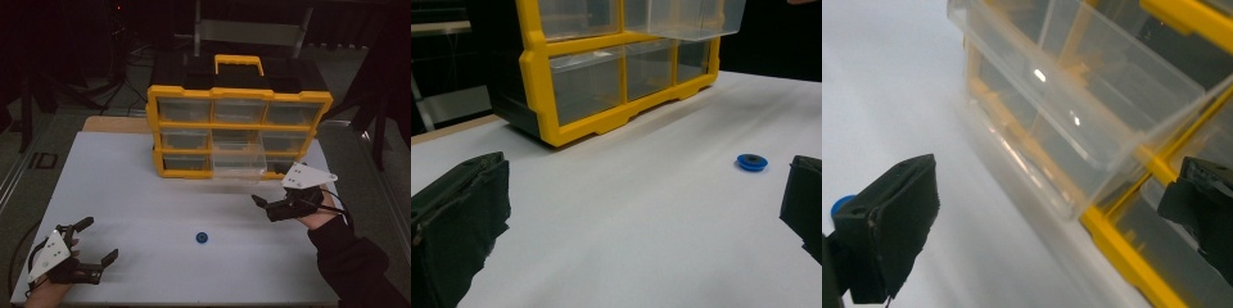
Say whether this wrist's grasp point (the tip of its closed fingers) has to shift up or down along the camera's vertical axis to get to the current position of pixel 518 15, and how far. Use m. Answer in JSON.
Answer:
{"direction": "up", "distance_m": 0.142}

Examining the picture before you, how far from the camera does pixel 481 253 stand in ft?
0.25

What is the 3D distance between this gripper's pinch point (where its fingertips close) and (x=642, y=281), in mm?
95

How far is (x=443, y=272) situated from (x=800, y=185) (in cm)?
9.9

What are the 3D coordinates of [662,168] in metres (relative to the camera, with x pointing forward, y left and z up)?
(0.292, -0.048, -0.016)

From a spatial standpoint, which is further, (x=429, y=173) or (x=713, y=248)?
(x=429, y=173)

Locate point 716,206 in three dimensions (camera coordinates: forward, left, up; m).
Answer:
(0.235, -0.084, -0.044)

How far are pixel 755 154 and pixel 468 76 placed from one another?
1.90m

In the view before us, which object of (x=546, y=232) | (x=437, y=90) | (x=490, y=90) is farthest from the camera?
(x=437, y=90)

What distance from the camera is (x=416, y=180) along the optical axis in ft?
0.96

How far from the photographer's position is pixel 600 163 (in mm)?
307

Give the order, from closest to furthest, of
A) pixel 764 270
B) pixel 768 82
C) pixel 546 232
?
1. pixel 764 270
2. pixel 546 232
3. pixel 768 82

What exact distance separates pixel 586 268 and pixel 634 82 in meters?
0.29

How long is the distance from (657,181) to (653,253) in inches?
3.55

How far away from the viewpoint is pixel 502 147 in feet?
1.17

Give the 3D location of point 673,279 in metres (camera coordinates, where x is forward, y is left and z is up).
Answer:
(0.174, -0.036, -0.079)

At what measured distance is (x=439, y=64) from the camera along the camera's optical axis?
5.401 feet

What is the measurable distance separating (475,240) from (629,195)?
0.19 meters

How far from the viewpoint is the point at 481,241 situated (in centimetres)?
7.5

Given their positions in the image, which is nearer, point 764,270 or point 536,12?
point 764,270

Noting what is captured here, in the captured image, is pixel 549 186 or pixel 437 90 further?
pixel 437 90

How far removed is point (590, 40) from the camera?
0.32m

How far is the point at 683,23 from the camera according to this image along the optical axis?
0.31 m

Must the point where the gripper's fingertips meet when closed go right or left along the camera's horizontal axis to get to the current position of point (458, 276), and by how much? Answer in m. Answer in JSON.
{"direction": "left", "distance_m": 0.048}

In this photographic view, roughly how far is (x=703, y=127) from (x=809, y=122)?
148 mm

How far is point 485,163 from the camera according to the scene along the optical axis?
0.268ft

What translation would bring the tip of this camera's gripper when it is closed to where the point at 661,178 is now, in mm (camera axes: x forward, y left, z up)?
(161, -33, -17)
